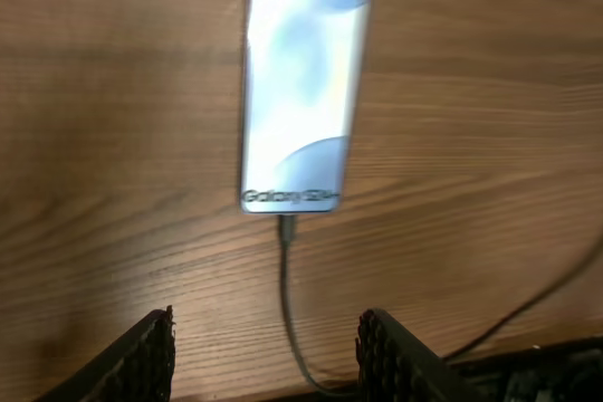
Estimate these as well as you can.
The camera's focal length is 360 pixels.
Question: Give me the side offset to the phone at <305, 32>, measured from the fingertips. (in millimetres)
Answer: Looks like 32 mm right.

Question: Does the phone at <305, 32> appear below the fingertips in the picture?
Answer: No.

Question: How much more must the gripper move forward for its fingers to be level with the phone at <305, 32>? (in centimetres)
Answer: 17.9 cm.

